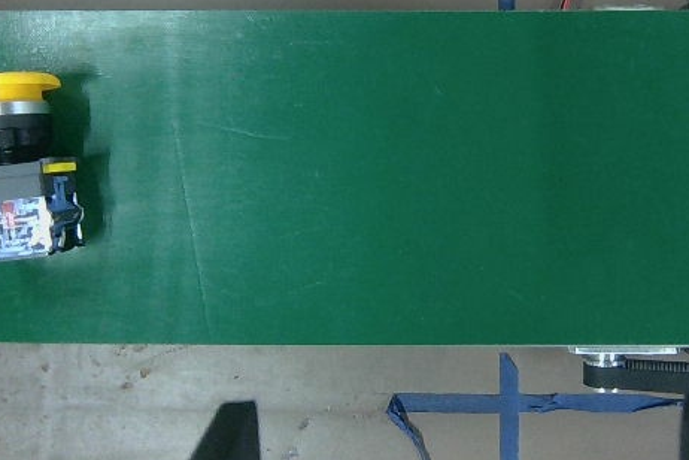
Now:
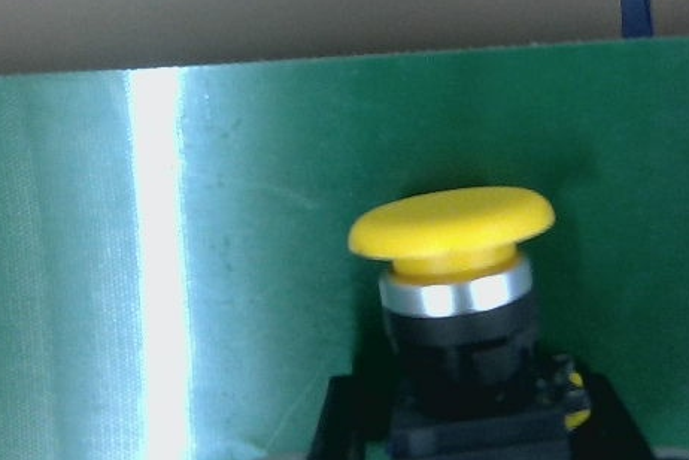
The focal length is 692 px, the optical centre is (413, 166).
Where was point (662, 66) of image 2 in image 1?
[498, 24]
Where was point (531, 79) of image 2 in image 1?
[437, 27]
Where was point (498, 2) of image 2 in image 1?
[430, 1]
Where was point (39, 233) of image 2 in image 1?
[185, 92]
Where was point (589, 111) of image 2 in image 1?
[464, 43]
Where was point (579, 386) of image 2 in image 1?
on the gripper
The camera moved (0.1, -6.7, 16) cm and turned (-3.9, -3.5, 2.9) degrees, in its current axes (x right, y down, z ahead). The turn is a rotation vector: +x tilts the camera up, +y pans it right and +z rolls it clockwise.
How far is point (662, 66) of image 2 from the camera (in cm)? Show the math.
In image 1: (498, 24)
Lens distortion: small
Corrected for the turn = (498, 24) rotated by (3.9, 3.5, -2.9) degrees = (534, -33)
Parallax in x = 534 - 662 = -128 px
Pixels from centre = 534 - 413 = 121 px
Depth = (focal length * move right - pixels from centre * move ahead) / parallax = (692 * 0.1 - 121 * 16) / (-128) = (69.2 - 1936) / (-128) = -1866.8 / (-128) = 14.6 cm
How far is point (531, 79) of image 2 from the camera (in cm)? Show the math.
In image 1: (437, 27)
Lens distortion: small
Corrected for the turn = (437, 27) rotated by (3.9, 3.5, -2.9) degrees = (472, -26)
Parallax in y = -26 - 79 = -105 px
Pixels from centre = -26 - 166 = -192 px
Depth = (focal length * move down - pixels from centre * move ahead) / parallax = (692 * (-6.7) - (-192) * 16) / (-105) = (-4636.4 - (-3072)) / (-105) = -1564.4 / (-105) = 14.9 cm
